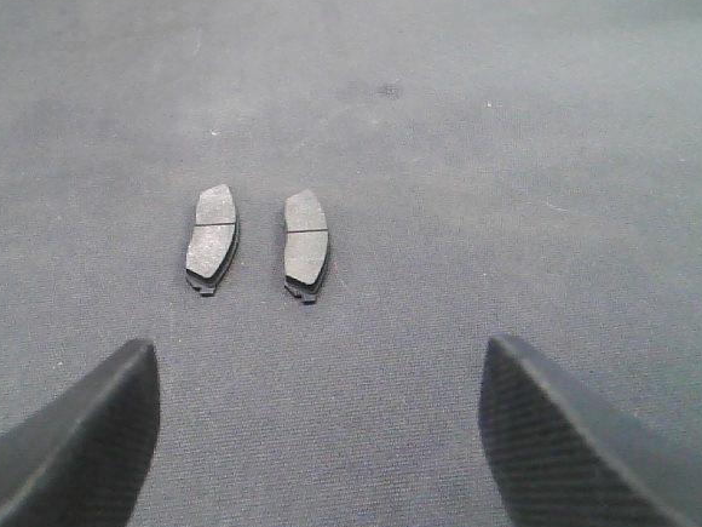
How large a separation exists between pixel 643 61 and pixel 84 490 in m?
0.729

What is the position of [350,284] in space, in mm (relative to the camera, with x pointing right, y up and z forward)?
(-1, -16, 450)

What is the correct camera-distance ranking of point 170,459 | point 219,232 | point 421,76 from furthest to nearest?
point 421,76
point 219,232
point 170,459

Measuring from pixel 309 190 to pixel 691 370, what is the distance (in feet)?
0.995

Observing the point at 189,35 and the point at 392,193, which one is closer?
the point at 392,193

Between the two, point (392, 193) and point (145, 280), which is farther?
point (392, 193)

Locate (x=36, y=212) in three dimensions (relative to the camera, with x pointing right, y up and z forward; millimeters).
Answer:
(-264, 43, 491)

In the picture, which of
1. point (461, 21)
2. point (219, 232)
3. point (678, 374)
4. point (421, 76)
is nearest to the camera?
point (678, 374)

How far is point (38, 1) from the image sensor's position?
0.746 meters

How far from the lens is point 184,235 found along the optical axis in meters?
0.478

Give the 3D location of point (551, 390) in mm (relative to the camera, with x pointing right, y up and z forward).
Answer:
(33, -21, 102)

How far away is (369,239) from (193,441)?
20.3 cm

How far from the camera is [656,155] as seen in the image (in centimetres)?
55.5

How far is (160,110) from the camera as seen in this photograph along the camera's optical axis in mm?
591

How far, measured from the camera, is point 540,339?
422mm

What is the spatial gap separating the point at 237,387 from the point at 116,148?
0.938 feet

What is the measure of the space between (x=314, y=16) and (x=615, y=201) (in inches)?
16.79

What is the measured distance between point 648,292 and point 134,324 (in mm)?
372

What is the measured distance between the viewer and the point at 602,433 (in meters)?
0.090

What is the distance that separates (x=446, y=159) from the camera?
54.8 cm

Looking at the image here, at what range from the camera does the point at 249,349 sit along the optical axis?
0.411m

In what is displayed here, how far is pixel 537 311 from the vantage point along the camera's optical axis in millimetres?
437

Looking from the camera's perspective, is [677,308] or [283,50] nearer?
[677,308]
